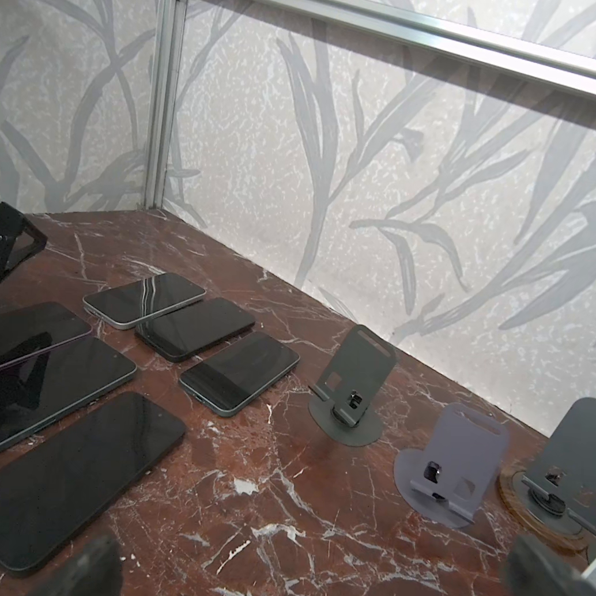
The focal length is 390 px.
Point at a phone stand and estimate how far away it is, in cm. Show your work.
Pixel: (444, 474)
Edge pixels: (422, 514), (473, 410)
Size in the image = sqrt((473 - 422)^2 + (514 - 410)^2) = 116 px
Actual size ≈ 10.6 cm
Depth = focal length * actual size / size in the image = 390 * 10.6 / 116 = 35.6 cm
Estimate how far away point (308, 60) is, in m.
0.629
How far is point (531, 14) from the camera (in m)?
0.476
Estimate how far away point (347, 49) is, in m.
0.595
